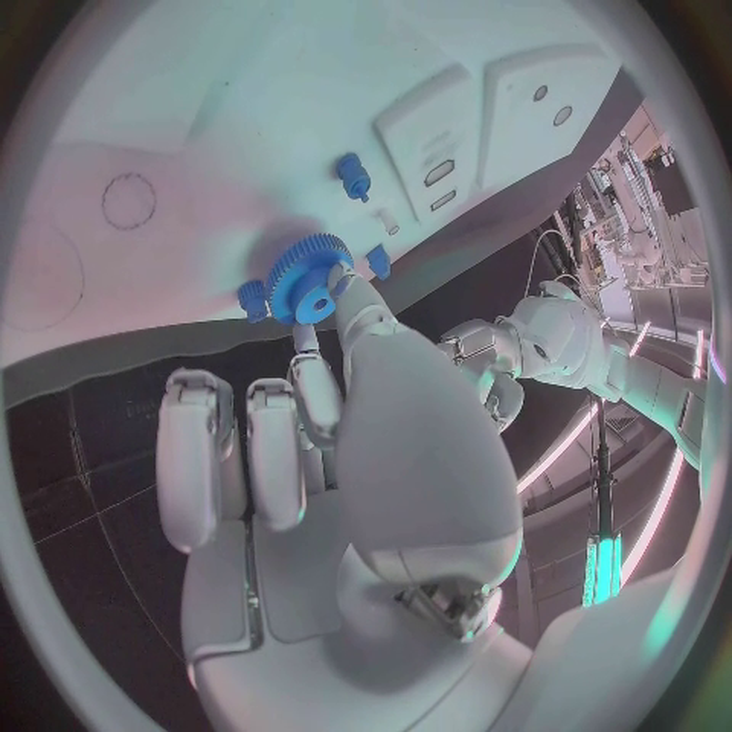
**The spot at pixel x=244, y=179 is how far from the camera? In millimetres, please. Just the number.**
70

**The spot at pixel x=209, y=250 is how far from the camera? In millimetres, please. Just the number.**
92

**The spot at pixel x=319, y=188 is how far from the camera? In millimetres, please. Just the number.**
99

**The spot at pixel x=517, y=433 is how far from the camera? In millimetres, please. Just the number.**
959

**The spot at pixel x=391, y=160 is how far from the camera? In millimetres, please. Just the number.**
101

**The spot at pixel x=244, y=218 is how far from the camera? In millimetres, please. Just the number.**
90

